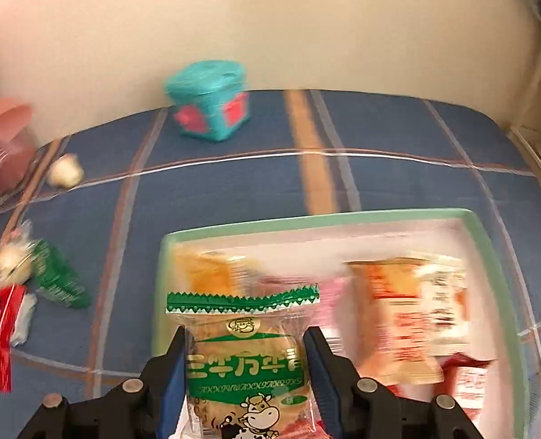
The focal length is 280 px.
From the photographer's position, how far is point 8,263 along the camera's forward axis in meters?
0.199

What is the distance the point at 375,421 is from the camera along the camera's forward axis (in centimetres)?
5.5

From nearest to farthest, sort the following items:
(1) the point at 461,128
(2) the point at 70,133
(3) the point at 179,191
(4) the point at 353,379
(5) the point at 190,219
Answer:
(4) the point at 353,379, (5) the point at 190,219, (3) the point at 179,191, (1) the point at 461,128, (2) the point at 70,133

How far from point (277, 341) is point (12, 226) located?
0.441 meters

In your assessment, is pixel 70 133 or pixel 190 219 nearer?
pixel 190 219

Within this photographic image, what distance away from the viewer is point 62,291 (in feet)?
0.650

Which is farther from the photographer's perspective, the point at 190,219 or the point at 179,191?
the point at 179,191

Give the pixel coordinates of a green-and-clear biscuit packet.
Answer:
(245, 367)

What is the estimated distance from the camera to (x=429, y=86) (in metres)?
0.397

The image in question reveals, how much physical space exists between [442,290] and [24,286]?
17.53 inches

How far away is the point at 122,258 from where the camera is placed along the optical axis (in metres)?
0.247

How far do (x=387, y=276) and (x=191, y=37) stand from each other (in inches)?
15.54

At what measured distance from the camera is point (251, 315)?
107mm

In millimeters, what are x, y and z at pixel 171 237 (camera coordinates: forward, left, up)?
(222, 83, -13)

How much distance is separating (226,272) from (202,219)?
9.9 centimetres

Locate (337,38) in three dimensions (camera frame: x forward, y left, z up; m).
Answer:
(0.346, -0.105, 0.279)

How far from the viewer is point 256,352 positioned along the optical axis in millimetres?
97

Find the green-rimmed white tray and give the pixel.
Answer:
(486,242)

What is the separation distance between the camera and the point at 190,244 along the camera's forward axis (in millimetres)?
232
